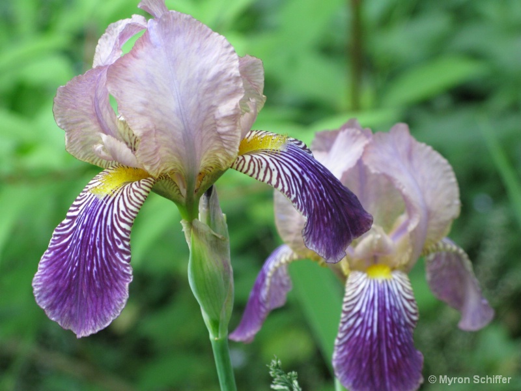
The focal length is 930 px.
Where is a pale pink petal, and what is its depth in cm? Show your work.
Position in the image: (180, 97)
Endpoints: (165, 14), (195, 179)
Span in the image = √((195 − 165)² + (179 − 14)²) = 168 px
True span ≈ 5.6 cm
Distance from the camera = focal length × true span / span in the image = 930 × 5.6 / 168 = 31.0 cm
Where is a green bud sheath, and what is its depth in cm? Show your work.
Position in the image: (210, 264)
Endpoints: (205, 193), (217, 337)
Span in the image = √((217 − 205)² + (337 − 193)²) = 144 px
True span ≈ 5.2 cm
Distance from the camera = focal length × true span / span in the image = 930 × 5.2 / 144 = 33.6 cm
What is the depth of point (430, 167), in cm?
37.5
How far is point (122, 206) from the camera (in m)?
0.309
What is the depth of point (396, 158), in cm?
37.3
